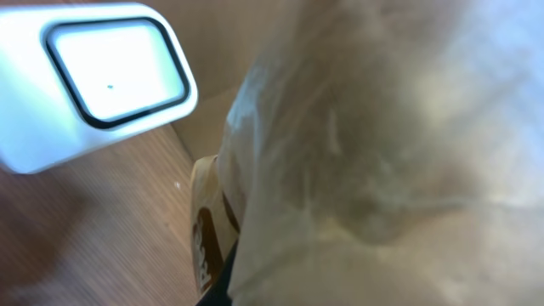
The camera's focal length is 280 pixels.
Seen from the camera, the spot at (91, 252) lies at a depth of 8.3 in.
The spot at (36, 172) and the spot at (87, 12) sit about 4.5 in from each other.
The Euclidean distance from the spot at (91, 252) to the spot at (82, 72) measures 5.3 in.
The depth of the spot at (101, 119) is 6.9 in.
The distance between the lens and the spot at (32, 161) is 7.1 in.
